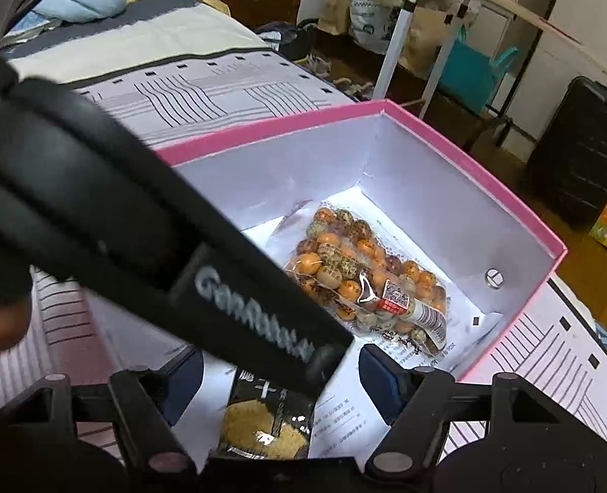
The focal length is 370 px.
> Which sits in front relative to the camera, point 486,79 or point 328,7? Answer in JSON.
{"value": "point 486,79"}
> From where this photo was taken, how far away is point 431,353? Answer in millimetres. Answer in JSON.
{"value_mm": 265}
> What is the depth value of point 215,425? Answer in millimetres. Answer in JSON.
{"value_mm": 205}
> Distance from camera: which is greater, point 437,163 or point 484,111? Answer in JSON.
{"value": "point 484,111"}
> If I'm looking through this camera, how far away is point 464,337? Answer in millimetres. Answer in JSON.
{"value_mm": 281}
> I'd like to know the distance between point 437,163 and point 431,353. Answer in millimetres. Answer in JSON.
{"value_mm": 151}
